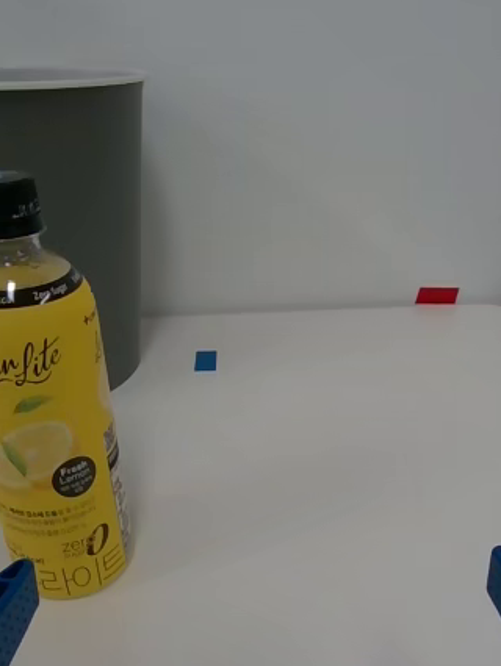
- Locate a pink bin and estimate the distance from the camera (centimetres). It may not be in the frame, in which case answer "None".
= None
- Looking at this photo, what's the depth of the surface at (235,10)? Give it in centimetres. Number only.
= 52.3
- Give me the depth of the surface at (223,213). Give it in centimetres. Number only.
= 59.9
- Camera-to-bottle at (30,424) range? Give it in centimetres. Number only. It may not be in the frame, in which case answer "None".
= 25.5
